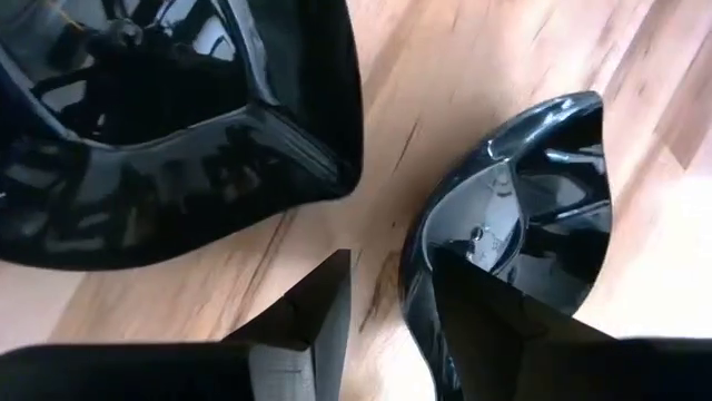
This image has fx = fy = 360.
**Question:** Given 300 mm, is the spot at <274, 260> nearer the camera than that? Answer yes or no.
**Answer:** Yes.

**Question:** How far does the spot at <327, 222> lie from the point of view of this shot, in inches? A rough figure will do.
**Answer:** 4 in.

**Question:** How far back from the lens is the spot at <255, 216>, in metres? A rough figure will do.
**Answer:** 0.08 m.

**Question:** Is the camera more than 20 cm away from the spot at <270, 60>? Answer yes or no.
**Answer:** No.

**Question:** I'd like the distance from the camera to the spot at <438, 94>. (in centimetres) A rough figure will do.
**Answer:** 12 cm.

